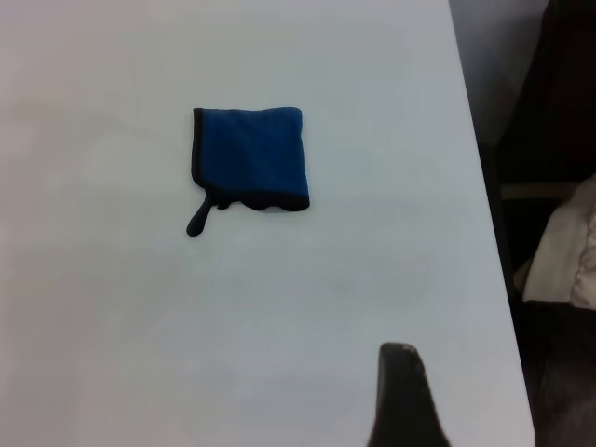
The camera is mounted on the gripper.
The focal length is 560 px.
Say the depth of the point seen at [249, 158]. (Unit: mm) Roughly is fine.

Roughly 563 mm from the viewpoint.

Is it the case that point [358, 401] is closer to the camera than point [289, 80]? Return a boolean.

true

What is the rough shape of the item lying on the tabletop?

It is roughly square, with a small tail sticking out at one corner.

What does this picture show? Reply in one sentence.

A small dark blue piece of folded cloth with black edging lies on a white tabletop, with a dark gripper finger poking in at the bottom.

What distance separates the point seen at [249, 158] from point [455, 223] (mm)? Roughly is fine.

Roughly 210 mm in a straight line.

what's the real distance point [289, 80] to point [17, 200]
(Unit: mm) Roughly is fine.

302 mm

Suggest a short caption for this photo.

Folded blue cloth on white table

